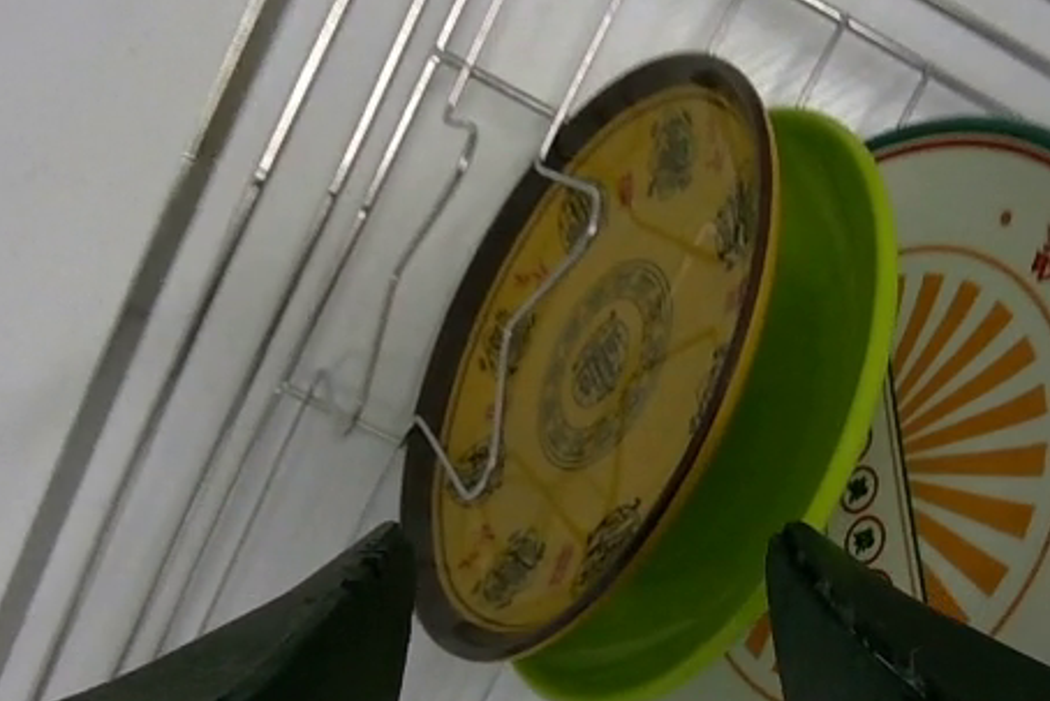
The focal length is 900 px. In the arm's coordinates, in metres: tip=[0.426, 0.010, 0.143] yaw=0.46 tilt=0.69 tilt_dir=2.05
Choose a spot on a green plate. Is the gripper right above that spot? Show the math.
Green plate: at (780, 468)
Where the gripper would land: (577, 462)
Offset right in the image: about 0.038 m
Offset up in the image: about 0.007 m
Image right, in the arm's axes = (cos(yaw), sin(yaw)) = (cos(0.46), sin(0.46)) = (0.896, 0.444)
Image up, in the arm's axes = (-sin(yaw), cos(yaw)) = (-0.444, 0.896)
Move = offset right * image right + offset up * image up = 0.038 * (0.896, 0.444) + 0.007 * (-0.444, 0.896) = (0.031, 0.023) m
New position = tip + move = (0.426, 0.010) + (0.031, 0.023) = (0.457, 0.033) m
Length of the move = sqrt(0.031^2 + 0.023^2) = 0.039 m
Lined up (within 0.02 m)? 0.039 >= 0.02, so no
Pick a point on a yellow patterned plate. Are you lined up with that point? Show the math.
Yellow patterned plate: at (625, 364)
Where the gripper would land: (577, 462)
Offset right in the image: about 0.012 m
Offset up in the image: about 0.021 m
Image right, in the arm's axes = (cos(yaw), sin(yaw)) = (cos(0.46), sin(0.46)) = (0.896, 0.444)
Image up, in the arm's axes = (-sin(yaw), cos(yaw)) = (-0.444, 0.896)
Move = offset right * image right + offset up * image up = 0.012 * (0.896, 0.444) + 0.021 * (-0.444, 0.896) = (0.001, 0.024) m
New position = tip + move = (0.426, 0.010) + (0.001, 0.024) = (0.427, 0.034) m
Length of the move = sqrt(0.001^2 + 0.024^2) = 0.024 m
Lined up (within 0.02 m)? 0.024 >= 0.02, so no
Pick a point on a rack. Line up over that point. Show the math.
Rack: at (287, 415)
Where the gripper would land: (577, 462)
Offset right in the image: about -0.096 m
Offset up in the image: about -0.005 m, after correcting for the viewing angle (in raw pixels, the point is above the landing spot)
Image right, in the arm's axes = (cos(yaw), sin(yaw)) = (cos(0.46), sin(0.46)) = (0.896, 0.444)
Image up, in the arm's axes = (-sin(yaw), cos(yaw)) = (-0.444, 0.896)
Move = offset right * image right + offset up * image up = -0.096 * (0.896, 0.444) + (-0.005) * (-0.444, 0.896) = (-0.084, -0.047) m
New position = tip + move = (0.426, 0.010) + (-0.084, -0.047) = (0.342, -0.037) m
Length of the move = sqrt((-0.084)^2 + (-0.047)^2) = 0.096 m
Lined up before the move (within 0.02 m)? 0.096 >= 0.02, so no
